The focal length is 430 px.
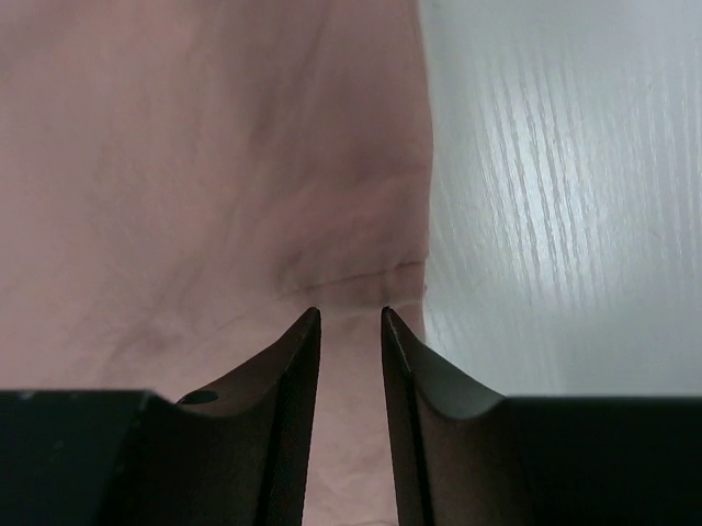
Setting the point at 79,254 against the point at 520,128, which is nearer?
the point at 520,128

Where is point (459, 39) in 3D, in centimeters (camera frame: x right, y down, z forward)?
(3.5, -7.7, 14.4)

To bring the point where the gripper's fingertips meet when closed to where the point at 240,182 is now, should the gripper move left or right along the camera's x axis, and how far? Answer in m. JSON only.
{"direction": "left", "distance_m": 0.045}

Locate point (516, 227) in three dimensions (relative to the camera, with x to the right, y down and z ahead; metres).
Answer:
(0.060, -0.015, 0.161)

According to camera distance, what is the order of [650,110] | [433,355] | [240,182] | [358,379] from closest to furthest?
1. [433,355]
2. [650,110]
3. [240,182]
4. [358,379]

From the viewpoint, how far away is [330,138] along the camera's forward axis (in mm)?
161

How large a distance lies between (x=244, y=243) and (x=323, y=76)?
0.243 feet

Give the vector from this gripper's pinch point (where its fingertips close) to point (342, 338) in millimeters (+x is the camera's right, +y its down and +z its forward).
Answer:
(-5, 15, 40)

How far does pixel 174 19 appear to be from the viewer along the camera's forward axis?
0.153 m

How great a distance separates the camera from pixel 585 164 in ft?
0.494

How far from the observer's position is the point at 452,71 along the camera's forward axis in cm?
14.8

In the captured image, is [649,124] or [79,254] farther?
[79,254]

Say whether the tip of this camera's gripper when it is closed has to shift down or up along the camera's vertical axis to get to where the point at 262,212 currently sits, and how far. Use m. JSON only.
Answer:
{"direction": "up", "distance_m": 0.039}

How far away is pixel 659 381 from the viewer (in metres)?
0.172

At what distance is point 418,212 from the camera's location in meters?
0.165

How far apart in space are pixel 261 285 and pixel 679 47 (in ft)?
0.564

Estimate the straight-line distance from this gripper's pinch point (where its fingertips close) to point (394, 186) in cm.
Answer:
5.1

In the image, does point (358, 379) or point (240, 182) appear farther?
point (358, 379)

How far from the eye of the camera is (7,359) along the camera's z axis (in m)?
0.222

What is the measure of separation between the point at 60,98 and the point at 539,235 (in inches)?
7.67

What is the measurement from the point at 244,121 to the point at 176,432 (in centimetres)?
14.6

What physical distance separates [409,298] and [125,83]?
0.459ft

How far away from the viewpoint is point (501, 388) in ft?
0.605

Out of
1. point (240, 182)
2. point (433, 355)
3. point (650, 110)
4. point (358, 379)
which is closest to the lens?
point (433, 355)

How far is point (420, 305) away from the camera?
17.8 centimetres

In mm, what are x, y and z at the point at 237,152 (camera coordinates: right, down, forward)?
(-47, -45, 168)

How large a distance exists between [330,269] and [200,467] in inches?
5.37
